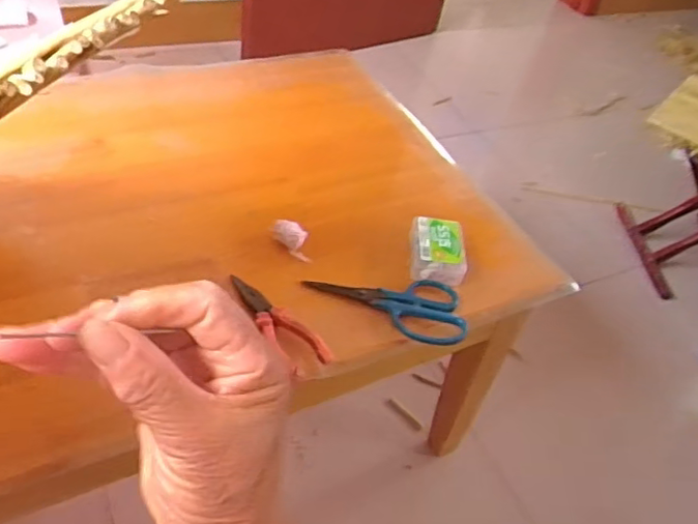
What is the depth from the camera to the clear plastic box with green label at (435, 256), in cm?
75.6
